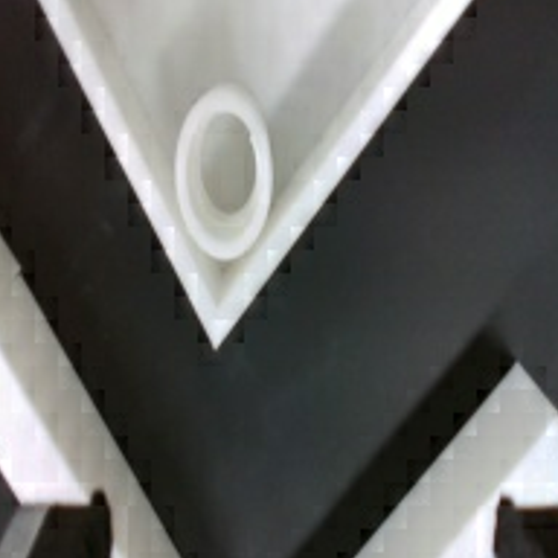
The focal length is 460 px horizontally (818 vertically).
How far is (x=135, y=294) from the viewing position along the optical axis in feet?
0.642

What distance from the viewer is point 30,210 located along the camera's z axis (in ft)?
0.615

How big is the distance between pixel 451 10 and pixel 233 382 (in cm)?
12.1

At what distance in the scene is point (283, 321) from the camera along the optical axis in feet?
0.661

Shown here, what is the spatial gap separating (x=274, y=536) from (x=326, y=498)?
0.089ft

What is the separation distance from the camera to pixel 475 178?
194 millimetres

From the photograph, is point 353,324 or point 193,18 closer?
point 193,18

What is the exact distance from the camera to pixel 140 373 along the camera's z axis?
201mm

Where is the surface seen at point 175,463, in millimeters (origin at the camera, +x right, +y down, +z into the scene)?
(-47, 48, 209)

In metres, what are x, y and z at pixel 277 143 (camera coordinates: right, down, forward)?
(-0.001, -0.031, 0.188)

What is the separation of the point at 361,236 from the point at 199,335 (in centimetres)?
7.4

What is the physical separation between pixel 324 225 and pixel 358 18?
1.89 inches

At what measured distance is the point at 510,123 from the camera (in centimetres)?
19.0

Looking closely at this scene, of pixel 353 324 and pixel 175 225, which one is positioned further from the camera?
pixel 353 324

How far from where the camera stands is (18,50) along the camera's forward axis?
17.7cm

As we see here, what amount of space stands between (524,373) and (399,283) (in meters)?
0.062

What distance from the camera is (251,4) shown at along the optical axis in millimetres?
178

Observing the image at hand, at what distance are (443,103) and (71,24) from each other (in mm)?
141

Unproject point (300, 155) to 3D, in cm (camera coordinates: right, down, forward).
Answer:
(0.9, -2.9, 19.0)

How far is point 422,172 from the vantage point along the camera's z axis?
19.3cm
